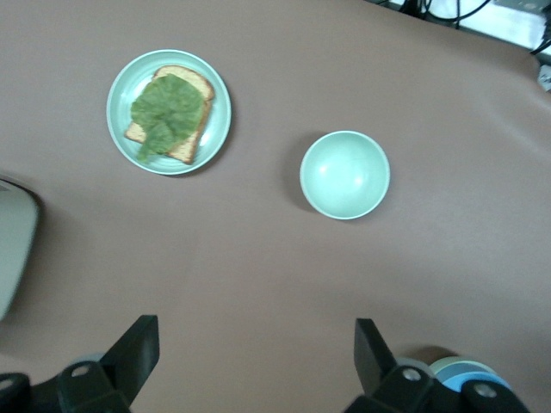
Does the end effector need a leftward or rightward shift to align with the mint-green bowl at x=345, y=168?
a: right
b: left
a
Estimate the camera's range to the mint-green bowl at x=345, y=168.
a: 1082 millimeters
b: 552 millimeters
b
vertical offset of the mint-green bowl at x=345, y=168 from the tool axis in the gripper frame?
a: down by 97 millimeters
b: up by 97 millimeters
b
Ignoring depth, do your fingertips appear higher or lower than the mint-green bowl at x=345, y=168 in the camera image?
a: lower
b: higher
a
